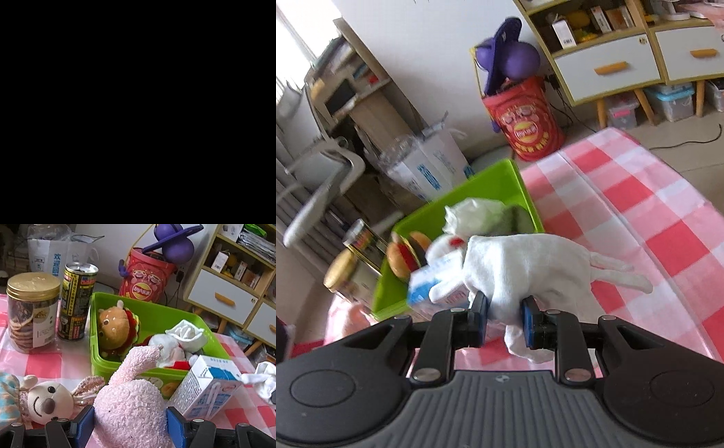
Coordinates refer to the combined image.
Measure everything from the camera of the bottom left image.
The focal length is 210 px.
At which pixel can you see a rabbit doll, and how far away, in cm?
(7, 400), 17.1 cm

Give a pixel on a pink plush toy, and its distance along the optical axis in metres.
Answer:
(132, 415), 0.118 metres

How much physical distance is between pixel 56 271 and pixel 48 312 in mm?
814

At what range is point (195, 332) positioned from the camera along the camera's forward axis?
0.34 m

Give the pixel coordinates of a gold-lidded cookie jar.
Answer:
(33, 311)

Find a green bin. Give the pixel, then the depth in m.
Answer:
(160, 314), 0.442 m

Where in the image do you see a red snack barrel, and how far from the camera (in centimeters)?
[146, 277], 106.8 centimeters

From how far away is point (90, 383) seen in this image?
0.23m

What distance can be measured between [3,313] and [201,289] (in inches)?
35.91

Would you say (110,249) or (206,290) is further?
(110,249)

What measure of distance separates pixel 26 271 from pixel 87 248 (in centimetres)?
41.7

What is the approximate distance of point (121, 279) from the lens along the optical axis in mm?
1331

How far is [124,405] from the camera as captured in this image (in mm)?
121

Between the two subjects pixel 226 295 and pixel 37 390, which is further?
pixel 226 295

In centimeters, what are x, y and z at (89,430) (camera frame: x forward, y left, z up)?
(11.2, 2.9, -5.5)

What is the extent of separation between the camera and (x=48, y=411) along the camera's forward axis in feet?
0.63

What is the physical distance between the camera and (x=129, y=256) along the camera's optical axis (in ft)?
3.66

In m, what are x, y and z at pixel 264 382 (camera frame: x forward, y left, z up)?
(0.218, -0.155, -0.052)

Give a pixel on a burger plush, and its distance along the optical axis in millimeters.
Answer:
(118, 328), 305 millimeters

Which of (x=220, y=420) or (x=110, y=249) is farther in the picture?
(x=110, y=249)

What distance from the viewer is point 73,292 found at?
302 millimetres

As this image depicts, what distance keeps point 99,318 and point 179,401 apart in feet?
0.56

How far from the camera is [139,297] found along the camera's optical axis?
44.40 inches
